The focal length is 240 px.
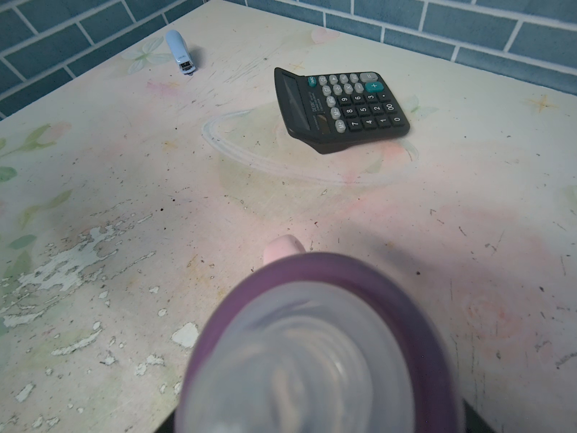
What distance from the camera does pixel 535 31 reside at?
0.938ft

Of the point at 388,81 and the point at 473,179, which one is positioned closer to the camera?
the point at 473,179

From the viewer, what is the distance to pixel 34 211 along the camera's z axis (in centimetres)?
30.9

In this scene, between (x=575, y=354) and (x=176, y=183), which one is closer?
(x=575, y=354)

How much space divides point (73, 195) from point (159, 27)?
1.433 feet

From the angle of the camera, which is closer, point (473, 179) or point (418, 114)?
point (473, 179)

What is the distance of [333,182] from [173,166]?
0.195 m

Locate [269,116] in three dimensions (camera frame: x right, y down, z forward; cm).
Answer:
(-2.4, -12.5, 33.8)

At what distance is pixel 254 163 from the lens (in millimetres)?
296

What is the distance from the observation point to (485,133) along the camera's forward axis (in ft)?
0.872

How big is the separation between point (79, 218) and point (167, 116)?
0.538 ft

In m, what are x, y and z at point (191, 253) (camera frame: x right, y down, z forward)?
(-0.092, 0.034, 0.246)

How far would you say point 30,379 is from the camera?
0.212 meters

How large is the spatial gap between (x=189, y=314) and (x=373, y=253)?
0.168 metres

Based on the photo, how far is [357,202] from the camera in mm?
245

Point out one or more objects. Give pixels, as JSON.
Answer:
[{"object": "collar", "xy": [395, 292]}]

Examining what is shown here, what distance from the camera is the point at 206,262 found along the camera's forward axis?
238 mm

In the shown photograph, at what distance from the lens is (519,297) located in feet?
0.571
